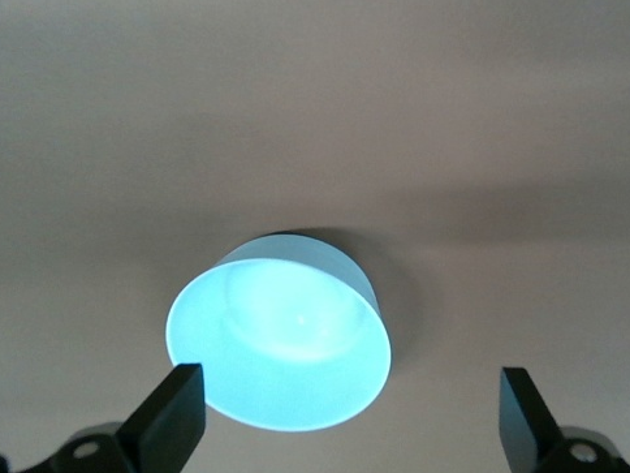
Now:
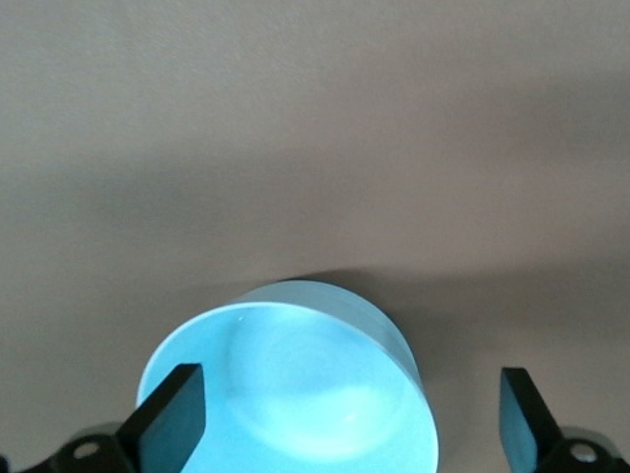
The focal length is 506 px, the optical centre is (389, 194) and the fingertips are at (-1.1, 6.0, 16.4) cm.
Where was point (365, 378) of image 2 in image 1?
[334, 306]
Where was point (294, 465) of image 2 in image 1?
[272, 365]
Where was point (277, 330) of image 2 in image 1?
[266, 271]
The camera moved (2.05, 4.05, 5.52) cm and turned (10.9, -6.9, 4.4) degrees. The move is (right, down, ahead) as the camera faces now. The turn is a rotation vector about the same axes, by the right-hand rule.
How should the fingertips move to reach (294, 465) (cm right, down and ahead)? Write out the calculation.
In image 1: (272, 365)
Lens distortion: small
Without the rotation = (272, 365) rotated by (-10.9, 6.9, -4.4) degrees = (345, 483)
Disparity in x = 345 - 294 = 51 px
Pixels from centre = 345 - 389 = -44 px
Depth = (focal length × move right - pixels from centre × move ahead) / disparity = (506 × 2.05 - (-44) × 5.52) / 51 = (1037.3 - (-242.88)) / 51 = 1280.18 / 51 = 25.1 cm
Right of the camera ≈ -4.8 cm
Down from the camera ≈ 13.6 cm
Offset = (right, down, depth) - fingertips = (-4.8, 13.6, 25.1) - (-1.1, 6.0, 16.4) = (-3.7, 7.6, 8.7) cm
Between the fingers? no
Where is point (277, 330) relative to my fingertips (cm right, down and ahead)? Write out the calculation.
In image 1: (266, 271)
Lens distortion: small
Without the rotation = (266, 271) rotated by (-10.9, 6.9, -4.4) degrees = (335, 378)
Disparity in x = 335 - 277 = 58 px
Pixels from centre = 335 - 389 = -54 px
Depth = (focal length × move right - pixels from centre × move ahead) / disparity = (506 × 2.05 - (-54) × 5.52) / 58 = (1037.3 - (-298.08)) / 58 = 1335.38 / 58 = 23.0 cm
Right of the camera = (x - centre x) × depth / focal length = (277 - 389) × 23.0 / 506 = -5.1 cm
Down from the camera = (y - centre y) × depth / focal length = (330 - 194) × 23.0 / 506 = 6.2 cm
Offset = (right, down, depth) - fingertips = (-5.1, 6.2, 23.0) - (-1.1, 6.0, 16.4) = (-4.0, 0.2, 6.6) cm
Between the fingers? no
